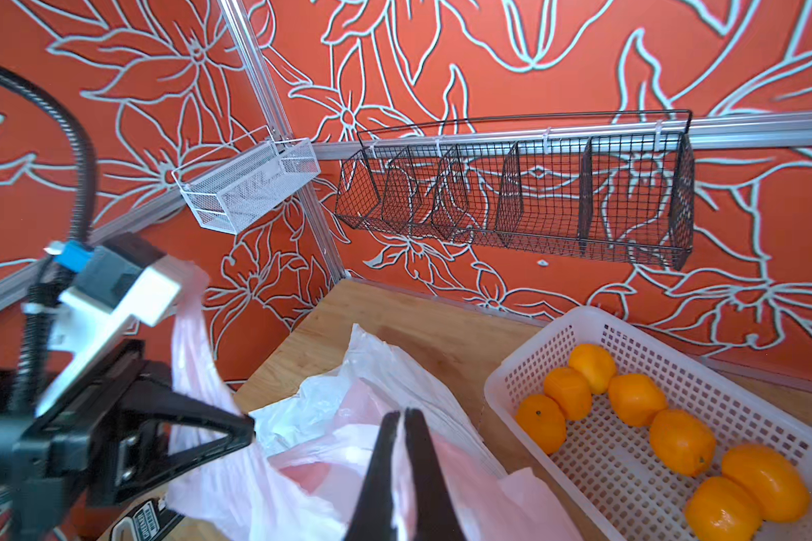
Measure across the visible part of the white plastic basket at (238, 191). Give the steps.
Real size: about 28.1 cm
Opposite edges: (191, 209), (311, 144)
Size in pixels = sqrt((311 - 191)^2 + (209 - 144)^2) = 136 px
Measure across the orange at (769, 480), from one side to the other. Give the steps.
Real size: about 5.5 cm
Opposite edges: (753, 495), (789, 462)
Size in pixels = sqrt((789 - 753)^2 + (495 - 462)^2) = 49 px
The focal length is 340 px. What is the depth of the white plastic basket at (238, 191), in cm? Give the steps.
Depth = focal length * real size / size in pixels = 340 * 28.1 / 136 = 70.2 cm
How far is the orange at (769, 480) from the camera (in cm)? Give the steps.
Depth = focal length * real size / size in pixels = 340 * 5.5 / 49 = 38.2 cm
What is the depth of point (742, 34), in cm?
40.1
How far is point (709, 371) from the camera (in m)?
0.484
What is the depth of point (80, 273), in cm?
21.4
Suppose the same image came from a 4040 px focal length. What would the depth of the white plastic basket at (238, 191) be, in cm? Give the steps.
Depth = focal length * real size / size in pixels = 4040 * 28.1 / 136 = 834.7 cm
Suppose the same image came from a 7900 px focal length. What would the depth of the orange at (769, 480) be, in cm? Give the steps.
Depth = focal length * real size / size in pixels = 7900 * 5.5 / 49 = 886.7 cm
